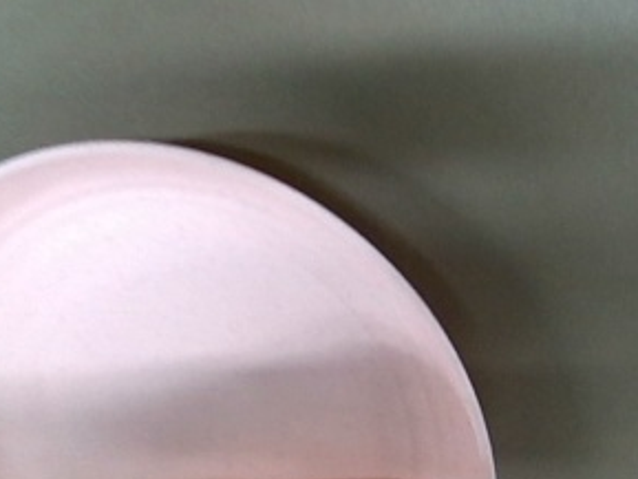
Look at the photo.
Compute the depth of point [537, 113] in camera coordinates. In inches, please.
8.8 inches
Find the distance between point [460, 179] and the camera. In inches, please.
9.2 inches
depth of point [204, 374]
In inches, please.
10.3 inches
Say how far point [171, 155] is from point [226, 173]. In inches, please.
0.6 inches
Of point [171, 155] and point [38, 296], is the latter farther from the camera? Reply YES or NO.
YES
